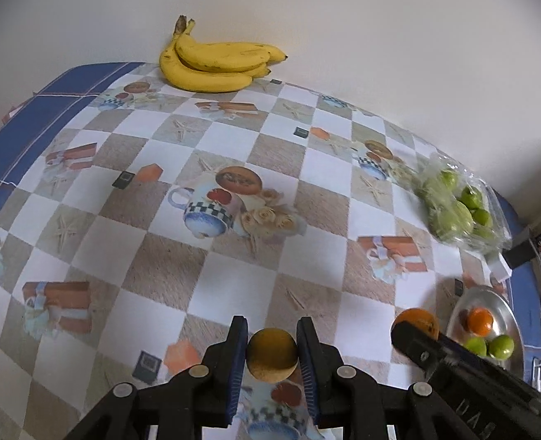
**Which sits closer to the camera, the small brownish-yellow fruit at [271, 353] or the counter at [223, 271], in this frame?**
the small brownish-yellow fruit

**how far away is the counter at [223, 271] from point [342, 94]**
roughly 40.6 centimeters

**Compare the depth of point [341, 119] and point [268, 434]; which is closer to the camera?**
point [268, 434]

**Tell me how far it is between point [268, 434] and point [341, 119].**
roughly 44.1 centimeters

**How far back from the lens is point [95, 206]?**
roughly 22.9 centimeters

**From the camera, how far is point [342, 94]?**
roughly 43.7 centimeters

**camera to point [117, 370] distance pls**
roughly 15.1 centimeters

